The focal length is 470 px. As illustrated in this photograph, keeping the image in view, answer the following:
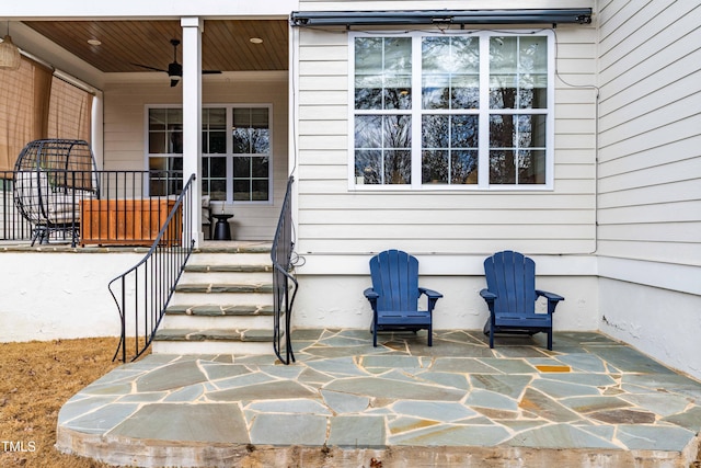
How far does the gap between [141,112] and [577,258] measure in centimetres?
724

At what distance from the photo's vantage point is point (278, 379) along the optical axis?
3352 millimetres

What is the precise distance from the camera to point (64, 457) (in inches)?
98.1

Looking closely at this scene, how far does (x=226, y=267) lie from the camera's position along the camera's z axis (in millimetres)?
4777

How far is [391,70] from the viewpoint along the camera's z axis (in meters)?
5.13

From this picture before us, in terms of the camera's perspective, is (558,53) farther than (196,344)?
Yes

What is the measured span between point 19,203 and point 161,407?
12.4 feet

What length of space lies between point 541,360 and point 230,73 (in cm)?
670

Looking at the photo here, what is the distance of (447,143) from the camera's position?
5.09m

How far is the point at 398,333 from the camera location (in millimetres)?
4832

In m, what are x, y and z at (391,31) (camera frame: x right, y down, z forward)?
(0.44, -2.18, 5.08)

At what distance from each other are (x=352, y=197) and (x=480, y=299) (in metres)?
1.75

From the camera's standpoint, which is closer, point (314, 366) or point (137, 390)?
point (137, 390)

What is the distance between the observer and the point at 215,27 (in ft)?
20.0

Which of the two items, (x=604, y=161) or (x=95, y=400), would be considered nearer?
(x=95, y=400)

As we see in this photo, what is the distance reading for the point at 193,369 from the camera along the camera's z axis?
3596mm

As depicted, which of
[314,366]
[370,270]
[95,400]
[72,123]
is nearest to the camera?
[95,400]

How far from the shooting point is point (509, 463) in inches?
91.8

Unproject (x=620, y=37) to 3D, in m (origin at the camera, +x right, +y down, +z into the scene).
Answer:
(2.59, -1.88, 4.53)

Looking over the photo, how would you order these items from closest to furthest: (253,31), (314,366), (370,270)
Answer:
(314,366) < (370,270) < (253,31)

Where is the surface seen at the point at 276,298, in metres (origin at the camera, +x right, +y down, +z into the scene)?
(-0.63, 0.55, 4.03)

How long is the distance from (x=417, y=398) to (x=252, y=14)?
14.3 ft

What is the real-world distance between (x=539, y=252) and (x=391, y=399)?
2810 mm
